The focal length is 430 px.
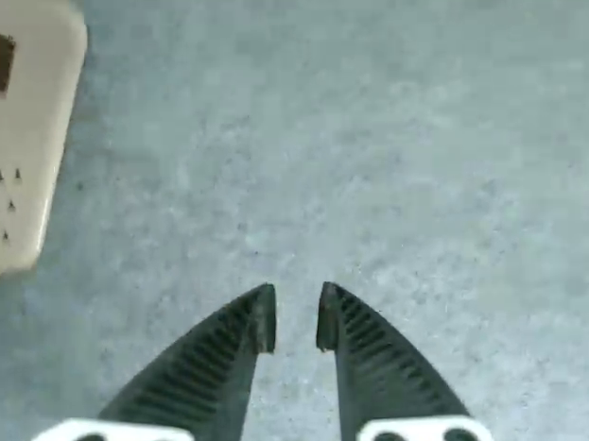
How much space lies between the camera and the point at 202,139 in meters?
0.264

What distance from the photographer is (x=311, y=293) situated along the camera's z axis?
0.938ft

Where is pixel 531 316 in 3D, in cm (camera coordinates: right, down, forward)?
(16.4, 6.7, 30.1)

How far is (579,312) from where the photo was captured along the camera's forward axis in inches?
11.90

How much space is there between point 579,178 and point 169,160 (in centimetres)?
27.1

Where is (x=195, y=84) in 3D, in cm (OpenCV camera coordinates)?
(-6.0, -8.2, 25.9)

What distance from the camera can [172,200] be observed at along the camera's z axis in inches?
10.62

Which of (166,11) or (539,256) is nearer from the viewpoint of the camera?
(166,11)

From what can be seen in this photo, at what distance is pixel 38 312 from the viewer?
26.9 cm

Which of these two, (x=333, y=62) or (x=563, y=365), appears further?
(x=563, y=365)

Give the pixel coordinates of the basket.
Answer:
[31, 136]

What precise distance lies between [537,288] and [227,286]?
21.2 cm

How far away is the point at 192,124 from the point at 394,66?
0.132 meters

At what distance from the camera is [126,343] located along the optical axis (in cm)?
27.5

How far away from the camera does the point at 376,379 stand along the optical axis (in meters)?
0.091

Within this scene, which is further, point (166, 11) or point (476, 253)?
point (476, 253)

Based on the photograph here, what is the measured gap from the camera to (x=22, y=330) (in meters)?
0.269

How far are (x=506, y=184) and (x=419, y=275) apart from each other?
0.274 ft
